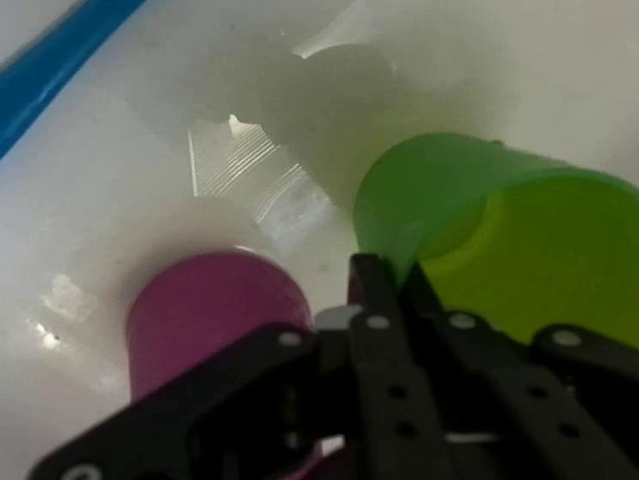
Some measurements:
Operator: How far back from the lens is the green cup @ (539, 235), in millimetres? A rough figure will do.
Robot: 204 millimeters
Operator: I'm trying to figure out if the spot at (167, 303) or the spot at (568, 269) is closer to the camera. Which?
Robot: the spot at (568, 269)
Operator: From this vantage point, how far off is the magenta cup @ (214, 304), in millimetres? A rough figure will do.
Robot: 220 millimeters
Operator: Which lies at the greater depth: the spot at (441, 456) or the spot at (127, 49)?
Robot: the spot at (127, 49)
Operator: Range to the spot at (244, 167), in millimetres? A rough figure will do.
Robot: 231 millimeters
